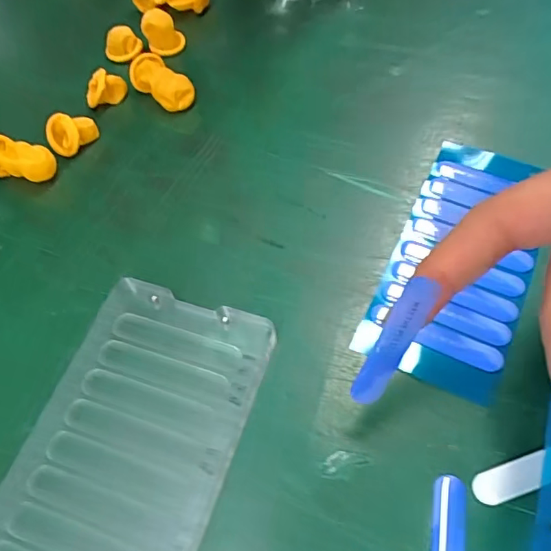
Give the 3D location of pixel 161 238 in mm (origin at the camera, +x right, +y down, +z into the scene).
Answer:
(-52, -17, 232)

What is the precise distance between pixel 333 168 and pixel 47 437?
0.168 metres

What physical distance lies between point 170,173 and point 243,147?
0.040m

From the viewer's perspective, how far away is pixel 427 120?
0.849 feet

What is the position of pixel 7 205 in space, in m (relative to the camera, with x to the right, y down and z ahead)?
(-0.129, -0.034, 0.246)

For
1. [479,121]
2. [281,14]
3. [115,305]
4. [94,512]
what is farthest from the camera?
[281,14]

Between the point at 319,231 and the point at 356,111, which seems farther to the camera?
the point at 356,111

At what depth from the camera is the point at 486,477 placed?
175mm

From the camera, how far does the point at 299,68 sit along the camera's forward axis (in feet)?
0.940

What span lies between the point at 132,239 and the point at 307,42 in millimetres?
156

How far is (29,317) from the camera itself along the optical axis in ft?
0.711

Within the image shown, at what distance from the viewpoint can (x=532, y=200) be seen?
0.458ft

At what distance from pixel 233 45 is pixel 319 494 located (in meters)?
0.248

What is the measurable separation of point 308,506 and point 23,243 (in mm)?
169

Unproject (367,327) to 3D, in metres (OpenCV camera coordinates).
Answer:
(0.037, 0.021, 0.204)

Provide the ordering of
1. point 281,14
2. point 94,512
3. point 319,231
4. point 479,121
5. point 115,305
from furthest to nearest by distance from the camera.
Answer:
1. point 281,14
2. point 479,121
3. point 319,231
4. point 115,305
5. point 94,512

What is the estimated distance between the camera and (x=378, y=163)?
247 mm

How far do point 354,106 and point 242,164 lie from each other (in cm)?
6.8

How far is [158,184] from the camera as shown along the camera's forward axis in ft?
0.817

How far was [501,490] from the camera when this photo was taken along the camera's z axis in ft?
0.566

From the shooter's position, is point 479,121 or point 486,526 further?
point 479,121

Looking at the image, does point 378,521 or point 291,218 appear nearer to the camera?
point 378,521

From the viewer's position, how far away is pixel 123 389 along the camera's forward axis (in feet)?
0.613
